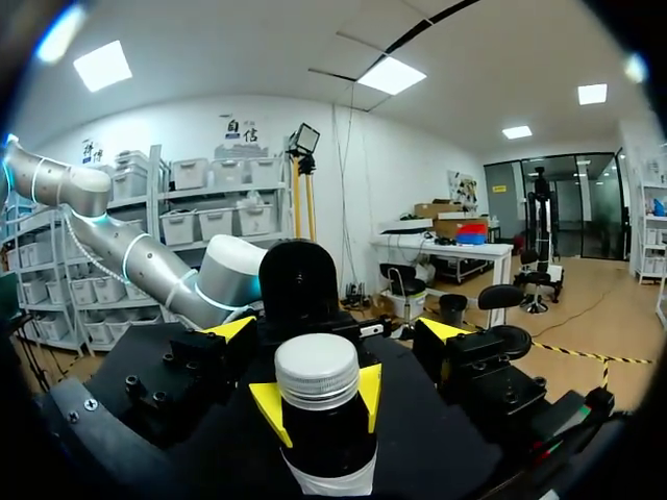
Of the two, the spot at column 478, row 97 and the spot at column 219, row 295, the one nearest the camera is the spot at column 219, row 295.
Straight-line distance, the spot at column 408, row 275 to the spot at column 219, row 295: 1.5 m.
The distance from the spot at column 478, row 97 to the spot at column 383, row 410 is 3.4 m.
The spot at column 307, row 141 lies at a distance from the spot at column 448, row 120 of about 2.6 m.
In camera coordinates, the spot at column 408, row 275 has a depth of 1.6 m.
